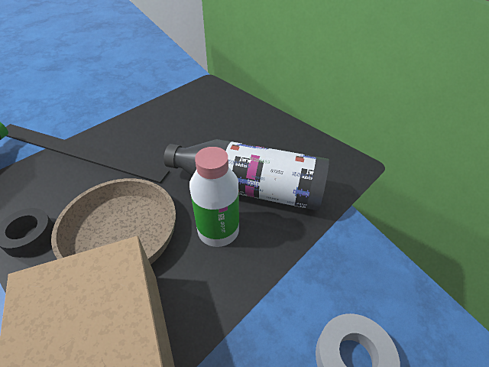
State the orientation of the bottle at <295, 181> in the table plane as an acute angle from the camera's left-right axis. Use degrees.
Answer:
15°
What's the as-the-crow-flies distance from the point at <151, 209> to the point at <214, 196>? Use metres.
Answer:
0.126 m
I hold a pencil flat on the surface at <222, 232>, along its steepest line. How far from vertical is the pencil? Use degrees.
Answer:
0°
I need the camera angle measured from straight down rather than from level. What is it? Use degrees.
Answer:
43°
